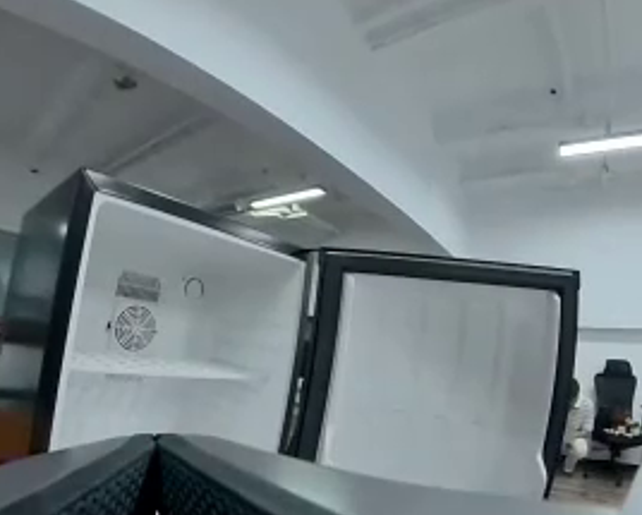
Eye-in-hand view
camera depth of the spot at <348, 97>:
2.61 m
camera depth of the spot at <108, 75>:
2.44 m
camera depth of the spot at <108, 87>:
2.58 m
camera depth of the spot at <27, 432>:
0.26 m
camera depth of the spot at <372, 92>:
2.96 m
camera depth of the spot at <156, 264>:
0.60 m
camera-to-spot at <247, 154> distance:
3.87 m
point-to-point distance the spot at <348, 97>–the spot at <156, 264>:
2.38 m
